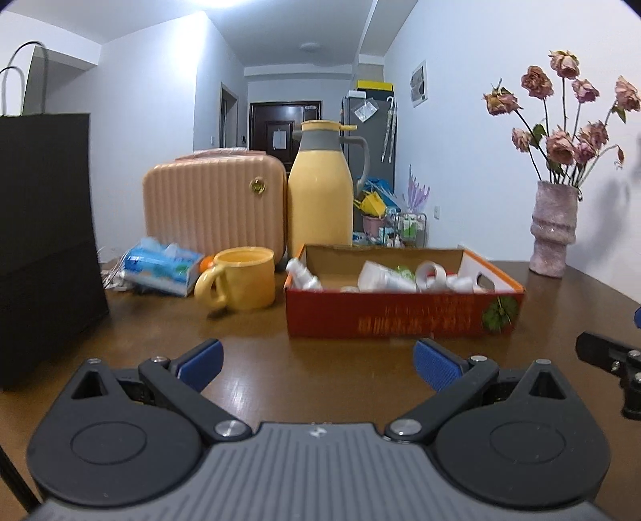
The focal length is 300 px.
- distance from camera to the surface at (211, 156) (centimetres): 59.9
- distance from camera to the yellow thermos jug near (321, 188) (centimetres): 55.9
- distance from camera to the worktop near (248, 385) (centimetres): 28.3
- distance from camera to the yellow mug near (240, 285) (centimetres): 42.7
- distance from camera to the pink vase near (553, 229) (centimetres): 56.1
